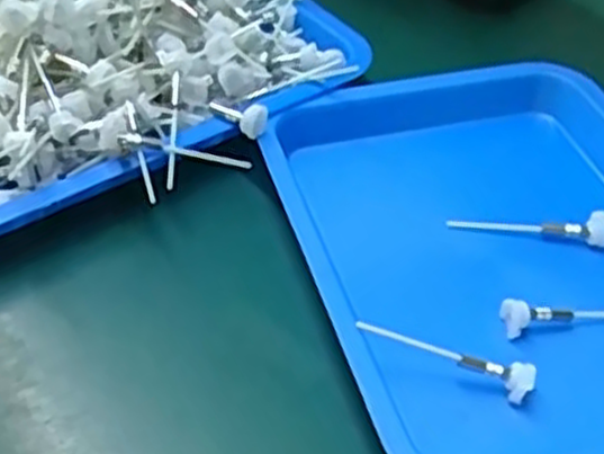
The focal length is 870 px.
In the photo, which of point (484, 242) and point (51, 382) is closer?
point (51, 382)

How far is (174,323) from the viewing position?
453 millimetres

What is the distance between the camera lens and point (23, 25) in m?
0.502

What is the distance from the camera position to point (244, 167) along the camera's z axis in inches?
20.18

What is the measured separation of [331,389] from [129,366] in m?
0.101

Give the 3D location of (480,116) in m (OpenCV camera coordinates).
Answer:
(0.118, -0.073, 0.591)

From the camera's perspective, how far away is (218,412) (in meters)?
0.414

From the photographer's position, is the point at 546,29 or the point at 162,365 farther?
the point at 546,29

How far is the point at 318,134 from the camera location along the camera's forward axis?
55.8 cm

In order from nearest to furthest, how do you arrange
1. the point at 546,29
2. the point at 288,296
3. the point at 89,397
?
1. the point at 89,397
2. the point at 288,296
3. the point at 546,29

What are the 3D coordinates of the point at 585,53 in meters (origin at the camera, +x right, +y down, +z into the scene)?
(0.230, -0.141, 0.733)

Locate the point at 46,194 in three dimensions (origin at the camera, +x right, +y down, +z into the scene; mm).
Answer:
(-138, -18, 465)

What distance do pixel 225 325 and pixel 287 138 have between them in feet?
0.474

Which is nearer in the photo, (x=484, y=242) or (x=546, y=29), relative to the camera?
(x=484, y=242)

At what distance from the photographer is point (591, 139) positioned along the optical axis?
1.872 ft

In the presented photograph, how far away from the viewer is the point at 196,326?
1.482 feet

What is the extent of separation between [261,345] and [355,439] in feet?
0.243

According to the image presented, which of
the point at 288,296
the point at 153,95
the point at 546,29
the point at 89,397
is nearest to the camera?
the point at 89,397

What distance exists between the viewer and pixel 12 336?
437 millimetres

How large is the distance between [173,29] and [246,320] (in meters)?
0.213

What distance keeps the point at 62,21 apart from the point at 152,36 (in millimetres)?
60

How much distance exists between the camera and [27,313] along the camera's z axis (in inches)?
17.77

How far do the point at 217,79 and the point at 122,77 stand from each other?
2.36 inches
